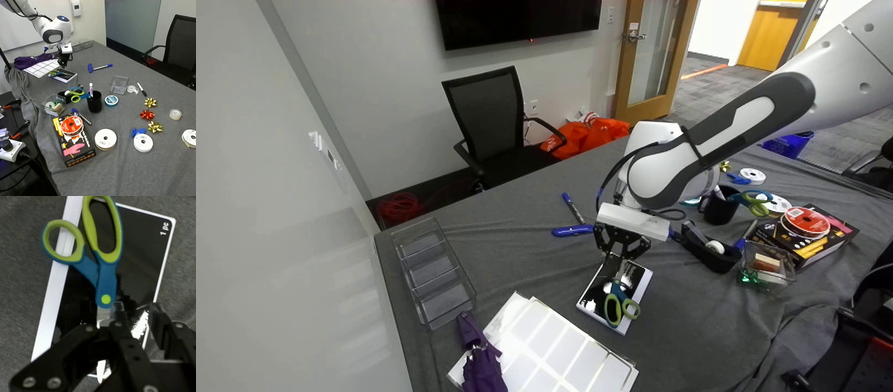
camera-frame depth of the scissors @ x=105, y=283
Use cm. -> about 20.7cm
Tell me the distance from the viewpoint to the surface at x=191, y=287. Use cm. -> about 24.6cm
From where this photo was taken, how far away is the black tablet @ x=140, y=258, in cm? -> about 23.1cm
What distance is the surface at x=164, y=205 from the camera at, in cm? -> about 23.7cm
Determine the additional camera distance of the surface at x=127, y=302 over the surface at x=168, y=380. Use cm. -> about 14.9cm
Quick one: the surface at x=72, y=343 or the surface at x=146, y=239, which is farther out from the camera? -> the surface at x=146, y=239
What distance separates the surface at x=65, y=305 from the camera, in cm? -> about 22.8cm
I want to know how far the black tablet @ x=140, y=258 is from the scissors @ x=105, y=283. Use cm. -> about 5.7cm
